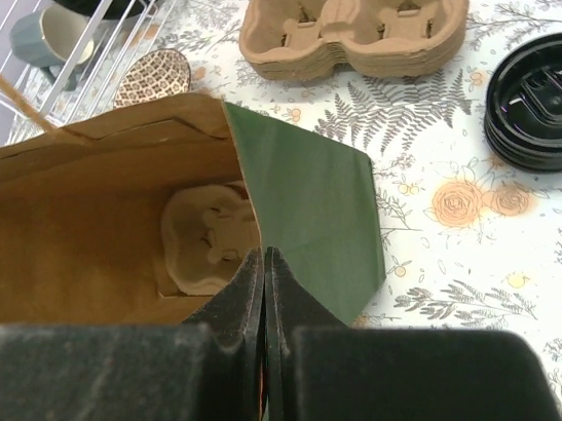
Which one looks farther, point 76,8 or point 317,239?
point 76,8

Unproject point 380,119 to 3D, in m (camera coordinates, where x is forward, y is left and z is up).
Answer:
(0.407, -0.100, 0.091)

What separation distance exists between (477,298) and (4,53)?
2.756 ft

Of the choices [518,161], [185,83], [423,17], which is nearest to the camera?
[518,161]

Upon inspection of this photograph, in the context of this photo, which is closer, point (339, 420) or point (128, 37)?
point (339, 420)

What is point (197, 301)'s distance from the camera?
13.95 inches

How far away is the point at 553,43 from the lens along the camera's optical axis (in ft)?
0.95

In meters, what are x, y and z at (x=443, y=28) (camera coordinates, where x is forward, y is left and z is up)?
(0.326, -0.131, 0.148)

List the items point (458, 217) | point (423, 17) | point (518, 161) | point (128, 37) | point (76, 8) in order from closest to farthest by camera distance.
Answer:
point (518, 161) < point (458, 217) < point (423, 17) < point (76, 8) < point (128, 37)

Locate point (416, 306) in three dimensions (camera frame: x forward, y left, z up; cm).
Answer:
(34.9, -11.6, -8.2)

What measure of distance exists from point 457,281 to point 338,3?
272mm

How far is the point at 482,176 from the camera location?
35.4cm

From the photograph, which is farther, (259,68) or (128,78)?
(128,78)

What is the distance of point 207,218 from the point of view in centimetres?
36.6

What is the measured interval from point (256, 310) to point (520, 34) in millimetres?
406

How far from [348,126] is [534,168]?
0.565ft

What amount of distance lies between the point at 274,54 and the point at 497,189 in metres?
0.24

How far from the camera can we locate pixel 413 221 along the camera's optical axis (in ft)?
1.21

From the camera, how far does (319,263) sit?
0.20 meters

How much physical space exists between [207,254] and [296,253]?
0.685 feet

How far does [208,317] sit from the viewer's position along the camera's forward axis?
8.4cm

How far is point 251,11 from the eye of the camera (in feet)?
1.38

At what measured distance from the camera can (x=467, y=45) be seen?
15.35 inches
